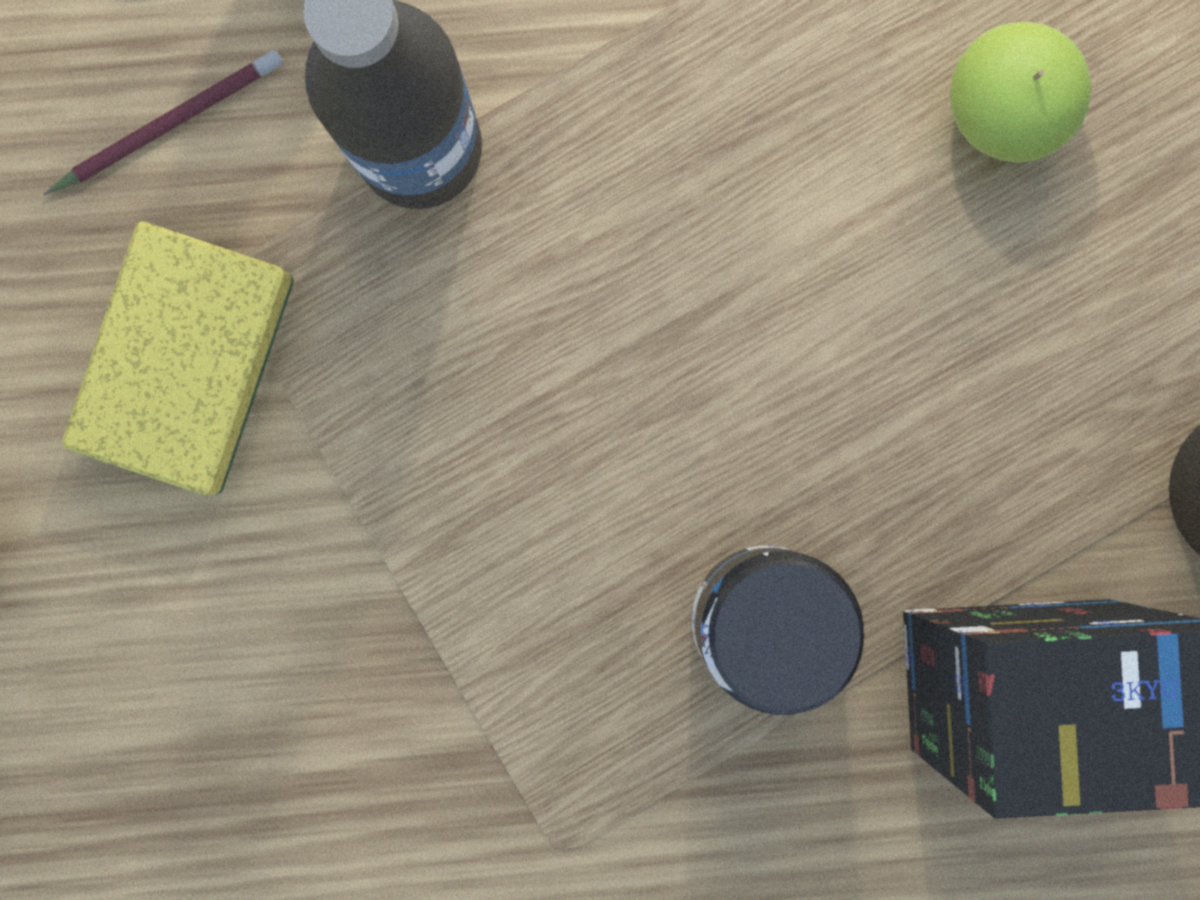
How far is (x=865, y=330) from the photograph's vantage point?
828 millimetres

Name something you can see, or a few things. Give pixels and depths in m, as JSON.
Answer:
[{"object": "jar", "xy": [778, 629], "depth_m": 0.724}, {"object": "sponge", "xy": [178, 359], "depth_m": 0.797}]

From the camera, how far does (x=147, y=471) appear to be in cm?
79.6

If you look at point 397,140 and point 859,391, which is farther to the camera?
point 859,391

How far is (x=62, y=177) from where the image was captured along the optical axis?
826mm

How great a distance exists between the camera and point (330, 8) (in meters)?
0.60

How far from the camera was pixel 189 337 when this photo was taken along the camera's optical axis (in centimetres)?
79.8

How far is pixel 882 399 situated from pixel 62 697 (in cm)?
40.4

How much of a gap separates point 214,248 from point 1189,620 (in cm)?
44.4

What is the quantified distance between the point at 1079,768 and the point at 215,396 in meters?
0.40

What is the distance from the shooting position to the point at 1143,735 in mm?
649

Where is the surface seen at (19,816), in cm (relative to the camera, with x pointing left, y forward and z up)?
(26.8, 82.4, -16.9)

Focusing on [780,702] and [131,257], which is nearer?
[780,702]

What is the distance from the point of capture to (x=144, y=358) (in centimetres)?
79.7

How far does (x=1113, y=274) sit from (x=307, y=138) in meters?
0.38

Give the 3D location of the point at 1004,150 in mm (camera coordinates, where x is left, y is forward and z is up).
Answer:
(-180, 792, 133)

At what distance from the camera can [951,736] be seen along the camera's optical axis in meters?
0.72

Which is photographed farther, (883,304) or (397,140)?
(883,304)
